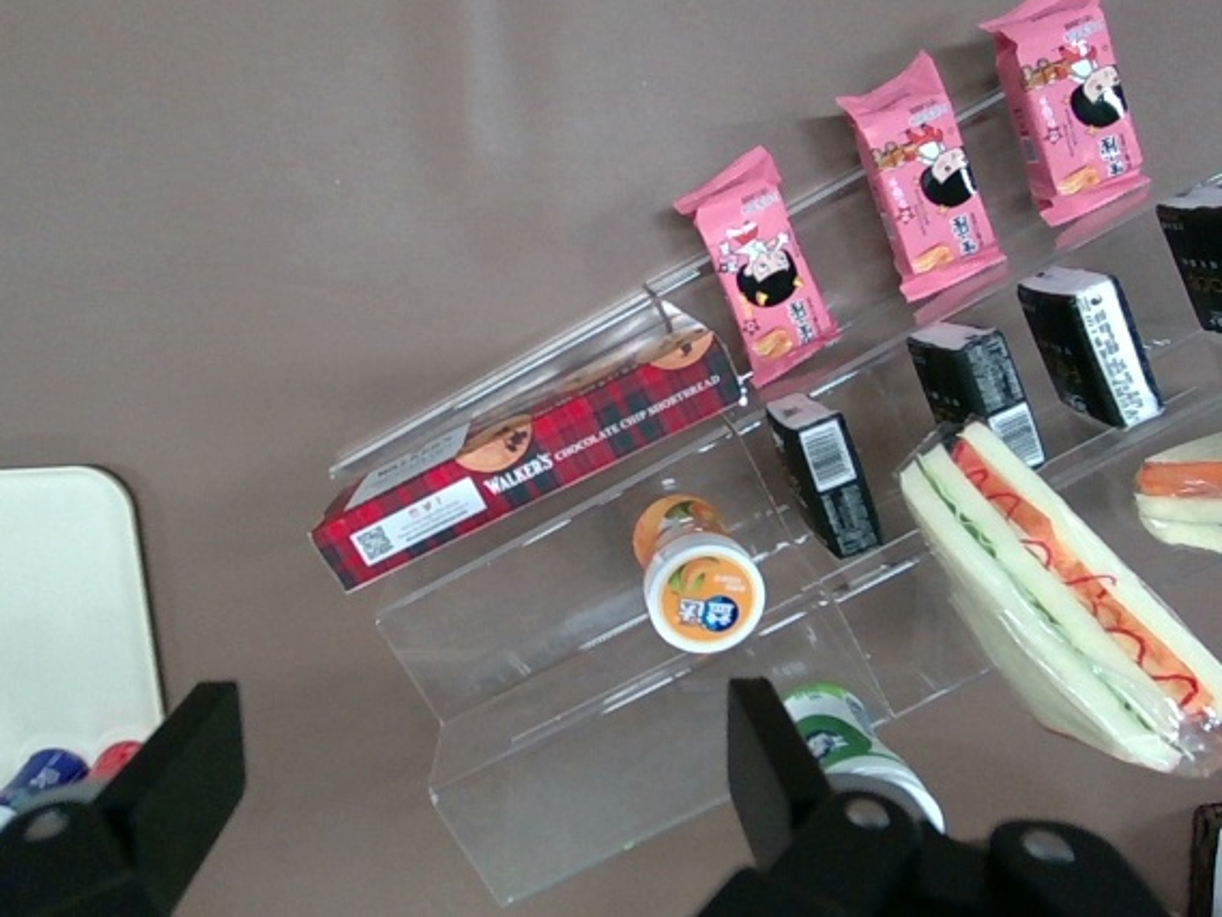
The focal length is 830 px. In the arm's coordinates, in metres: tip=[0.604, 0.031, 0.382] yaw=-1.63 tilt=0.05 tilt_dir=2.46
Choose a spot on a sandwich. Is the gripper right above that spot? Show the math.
Sandwich: at (1104, 664)
Where the gripper would land: (544, 413)
Gap right in the picture ≈ 0.222 m
Gap up in the picture ≈ -0.080 m
Picture right, in the arm's axes = (cos(yaw), sin(yaw)) = (cos(-1.63), sin(-1.63)) = (-0.059, -0.998)
Picture up, in the arm's axes = (-sin(yaw), cos(yaw)) = (0.998, -0.059)
Move = gap right × picture right + gap up × picture up = 0.222 × (-0.059, -0.998) + (-0.080) × (0.998, -0.059) = (-0.093, -0.217) m
Target = tip + move = (0.604, 0.031) + (-0.093, -0.217) = (0.511, -0.186) m
Distance to move = √((-0.093)² + (-0.217)²) = 0.236 m
Lined up (within 0.02 m)? 0.236 ≥ 0.02, so no
